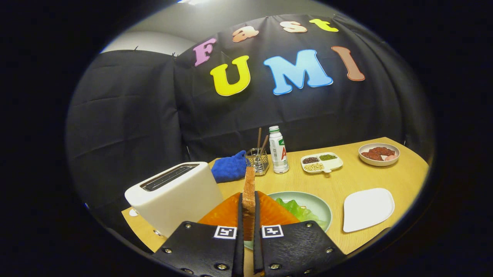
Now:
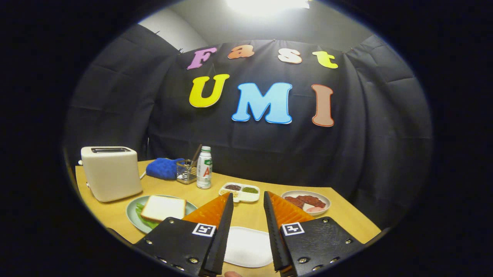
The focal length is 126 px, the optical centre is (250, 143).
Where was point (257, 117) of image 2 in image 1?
[300, 85]
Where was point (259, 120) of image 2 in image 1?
[302, 87]
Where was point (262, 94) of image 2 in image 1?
[293, 64]
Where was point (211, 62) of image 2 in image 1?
[218, 51]
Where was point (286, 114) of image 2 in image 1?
[325, 76]
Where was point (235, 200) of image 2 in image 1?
[326, 171]
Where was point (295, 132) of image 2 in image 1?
[339, 91]
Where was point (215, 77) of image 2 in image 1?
[234, 62]
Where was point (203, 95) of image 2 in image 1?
[230, 82]
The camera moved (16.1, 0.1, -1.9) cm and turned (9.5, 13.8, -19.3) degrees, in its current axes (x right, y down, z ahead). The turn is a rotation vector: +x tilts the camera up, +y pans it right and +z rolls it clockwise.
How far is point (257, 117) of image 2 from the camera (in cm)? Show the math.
Match in image 1: (300, 85)
Lens distortion: too large to triangulate
Depth ≈ 68.4 cm
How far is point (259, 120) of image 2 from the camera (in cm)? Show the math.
Match in image 1: (302, 87)
Lens distortion: too large to triangulate
Depth ≈ 68.3 cm
